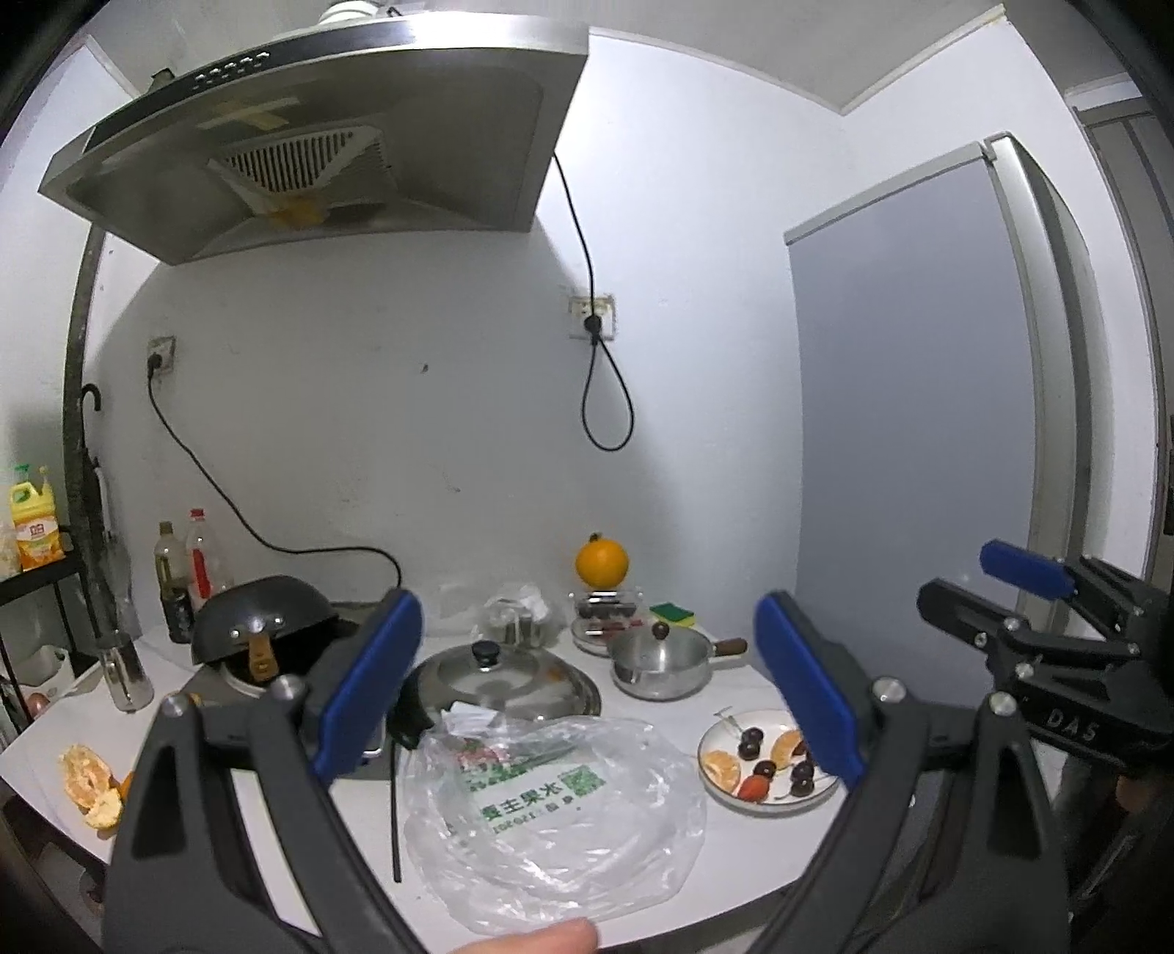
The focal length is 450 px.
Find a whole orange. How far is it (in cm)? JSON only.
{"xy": [601, 564], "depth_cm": 76.5}
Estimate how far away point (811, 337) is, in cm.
72.8
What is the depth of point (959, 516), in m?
0.456
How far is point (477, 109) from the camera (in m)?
0.445
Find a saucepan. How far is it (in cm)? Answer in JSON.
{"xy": [658, 664], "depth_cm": 67.1}
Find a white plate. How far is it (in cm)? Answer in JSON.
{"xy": [772, 720], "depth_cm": 50.7}
